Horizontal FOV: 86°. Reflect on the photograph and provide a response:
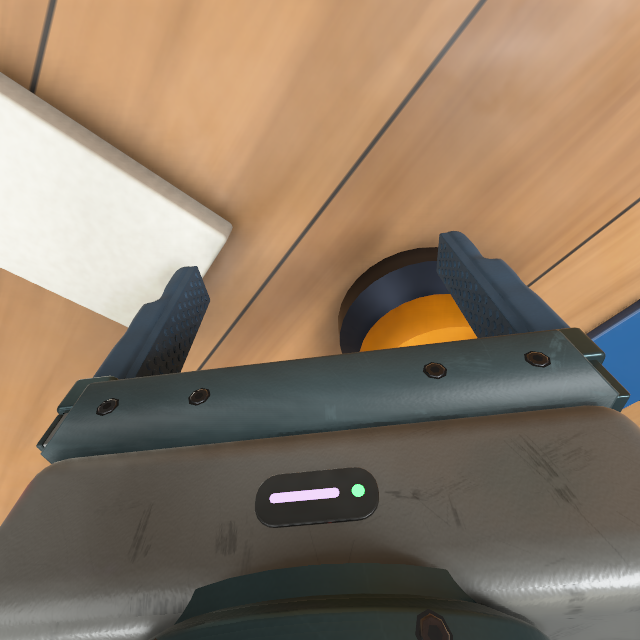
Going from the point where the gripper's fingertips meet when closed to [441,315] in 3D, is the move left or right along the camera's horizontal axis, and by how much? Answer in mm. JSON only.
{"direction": "right", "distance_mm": 62}

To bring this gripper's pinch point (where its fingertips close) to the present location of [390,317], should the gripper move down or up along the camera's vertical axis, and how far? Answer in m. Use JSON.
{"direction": "down", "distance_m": 0.023}

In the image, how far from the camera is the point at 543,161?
0.180 metres

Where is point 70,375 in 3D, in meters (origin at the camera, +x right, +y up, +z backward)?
(-0.194, -0.043, -0.265)

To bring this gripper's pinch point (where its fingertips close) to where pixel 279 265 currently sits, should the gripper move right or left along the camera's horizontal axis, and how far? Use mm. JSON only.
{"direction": "left", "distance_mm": 25}

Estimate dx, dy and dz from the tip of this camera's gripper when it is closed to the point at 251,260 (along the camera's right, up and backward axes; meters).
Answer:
(-0.042, 0.012, -0.049)

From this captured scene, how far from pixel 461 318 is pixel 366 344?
0.054 metres

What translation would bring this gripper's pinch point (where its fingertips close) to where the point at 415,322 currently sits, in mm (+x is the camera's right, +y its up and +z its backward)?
(49, -26, -12)

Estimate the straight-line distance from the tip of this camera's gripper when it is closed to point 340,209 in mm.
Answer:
51

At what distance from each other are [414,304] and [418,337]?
2.1 centimetres

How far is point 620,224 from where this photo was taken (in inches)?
7.96

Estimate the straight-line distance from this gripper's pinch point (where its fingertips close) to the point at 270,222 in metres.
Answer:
0.055

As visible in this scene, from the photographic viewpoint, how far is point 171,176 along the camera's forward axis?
0.181m

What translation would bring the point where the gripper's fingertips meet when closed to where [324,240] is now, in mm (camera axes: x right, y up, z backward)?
(3, 23, -42)

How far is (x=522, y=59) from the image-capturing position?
0.507 feet

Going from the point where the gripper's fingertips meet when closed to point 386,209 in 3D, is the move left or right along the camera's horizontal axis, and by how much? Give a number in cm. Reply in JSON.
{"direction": "right", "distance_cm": 3.8}

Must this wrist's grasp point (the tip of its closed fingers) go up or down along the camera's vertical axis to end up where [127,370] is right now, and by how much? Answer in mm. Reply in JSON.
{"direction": "down", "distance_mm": 40}

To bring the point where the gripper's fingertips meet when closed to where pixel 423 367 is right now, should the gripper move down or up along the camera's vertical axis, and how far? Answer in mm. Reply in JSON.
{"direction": "down", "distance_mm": 35}

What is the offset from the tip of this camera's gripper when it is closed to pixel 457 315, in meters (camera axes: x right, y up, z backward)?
(0.069, -0.022, -0.009)
